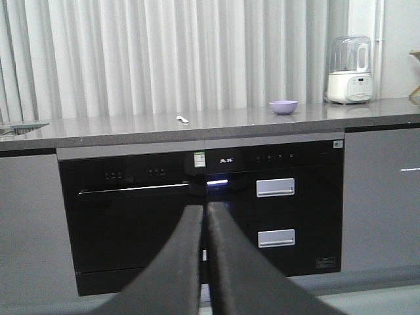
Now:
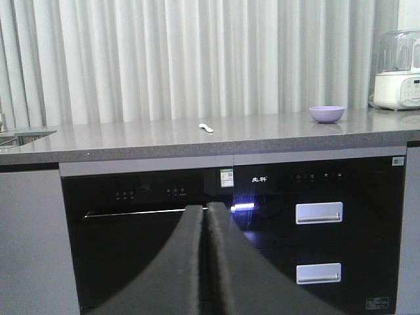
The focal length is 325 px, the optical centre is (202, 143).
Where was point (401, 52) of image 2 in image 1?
[349, 54]
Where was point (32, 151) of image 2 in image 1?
[33, 138]
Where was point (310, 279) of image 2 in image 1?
[270, 243]
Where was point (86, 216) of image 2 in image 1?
[80, 193]
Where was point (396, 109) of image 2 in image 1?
[344, 103]
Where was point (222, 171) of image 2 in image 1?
[195, 154]
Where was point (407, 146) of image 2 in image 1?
[345, 131]
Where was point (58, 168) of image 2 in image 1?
[55, 152]
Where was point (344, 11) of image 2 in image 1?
[302, 19]
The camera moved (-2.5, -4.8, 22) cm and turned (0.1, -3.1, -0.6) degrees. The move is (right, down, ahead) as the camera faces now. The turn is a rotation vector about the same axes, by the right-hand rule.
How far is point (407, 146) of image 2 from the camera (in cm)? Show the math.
Match in image 1: (345, 131)
Lens distortion: small
Without the rotation = (345, 131) rotated by (-0.1, 3.1, 0.6) degrees = (367, 133)
Shift in x = 367 − 407 = -40 px
Pixels from centre = 367 − 202 = 165 px
Depth = (focal length × move right − pixels from centre × move ahead) ÷ shift = (325 × (-2.5) − 165 × 22) ÷ (-40) = (-812.5 − 3630) ÷ (-40) = -4442.5 ÷ (-40) = 111.1 cm
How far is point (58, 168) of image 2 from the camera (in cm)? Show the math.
Match in image 1: (55, 152)
Lens distortion: small
Without the rotation = (55, 152) rotated by (-0.1, 3.1, 0.6) degrees = (76, 151)
Shift in x = 76 − 58 = 18 px
Pixels from centre = 76 − 202 = -126 px
Depth = (focal length × move right − pixels from centre × move ahead) ÷ shift = (325 × (-2.5) − (-126) × 22) ÷ 18 = (-812.5 − (-2772)) ÷ 18 = 1959.5 ÷ 18 = 108.9 cm
